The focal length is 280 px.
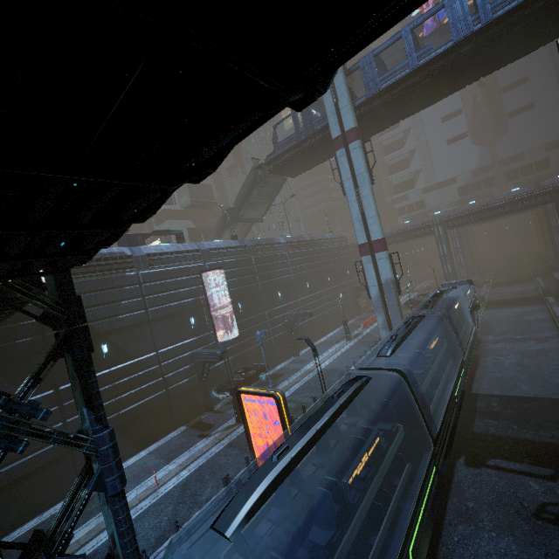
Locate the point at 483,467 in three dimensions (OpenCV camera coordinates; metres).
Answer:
(8.88, 8.20, 12.17)

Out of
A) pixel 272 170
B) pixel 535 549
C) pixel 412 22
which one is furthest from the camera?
pixel 272 170

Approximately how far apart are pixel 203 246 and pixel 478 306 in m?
25.8

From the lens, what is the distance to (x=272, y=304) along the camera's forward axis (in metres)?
31.0

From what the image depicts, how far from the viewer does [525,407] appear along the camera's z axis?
15.4m

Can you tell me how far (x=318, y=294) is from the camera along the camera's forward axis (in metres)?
37.9

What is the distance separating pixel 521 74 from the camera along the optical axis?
62812 millimetres

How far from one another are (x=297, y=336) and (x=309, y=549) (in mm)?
27292

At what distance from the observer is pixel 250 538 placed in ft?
20.1

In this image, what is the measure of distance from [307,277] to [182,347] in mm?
19346

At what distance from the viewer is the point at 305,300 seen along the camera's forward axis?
35438 mm

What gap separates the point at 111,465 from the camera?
19.6 feet

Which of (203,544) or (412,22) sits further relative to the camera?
(412,22)

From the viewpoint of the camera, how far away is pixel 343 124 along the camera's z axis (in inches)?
884

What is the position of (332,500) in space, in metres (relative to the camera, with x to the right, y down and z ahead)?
(1.13, 4.71, 5.97)

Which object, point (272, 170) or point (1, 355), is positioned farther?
point (272, 170)

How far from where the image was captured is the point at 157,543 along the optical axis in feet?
36.2

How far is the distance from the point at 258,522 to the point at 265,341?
22.3 metres

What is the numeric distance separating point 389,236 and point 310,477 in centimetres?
4520

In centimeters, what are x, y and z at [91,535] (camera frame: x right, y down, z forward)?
(-825, 1124, 1226)

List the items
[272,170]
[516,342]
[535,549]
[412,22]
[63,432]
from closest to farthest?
[63,432] → [535,549] → [412,22] → [516,342] → [272,170]

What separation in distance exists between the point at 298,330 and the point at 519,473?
913 inches

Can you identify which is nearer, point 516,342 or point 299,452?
point 299,452
